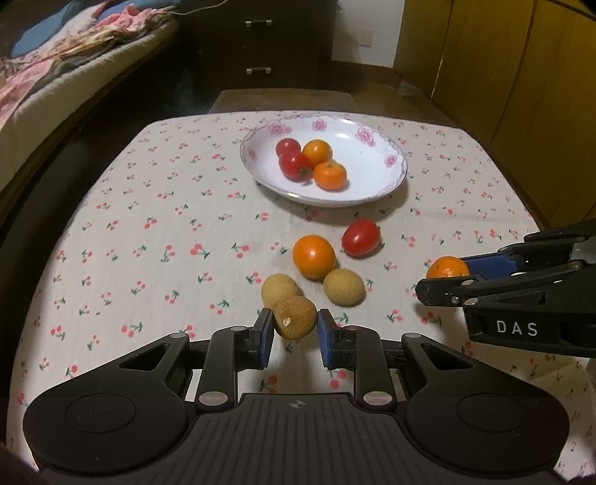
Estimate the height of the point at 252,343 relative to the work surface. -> Its height is 8.5 centimetres.
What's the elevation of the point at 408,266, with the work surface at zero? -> Its height is 0.0 centimetres.
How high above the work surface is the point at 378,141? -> Its height is 2.4 centimetres.
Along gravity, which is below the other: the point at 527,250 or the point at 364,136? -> The point at 364,136 is lower.
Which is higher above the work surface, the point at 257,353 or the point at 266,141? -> The point at 257,353 is higher.
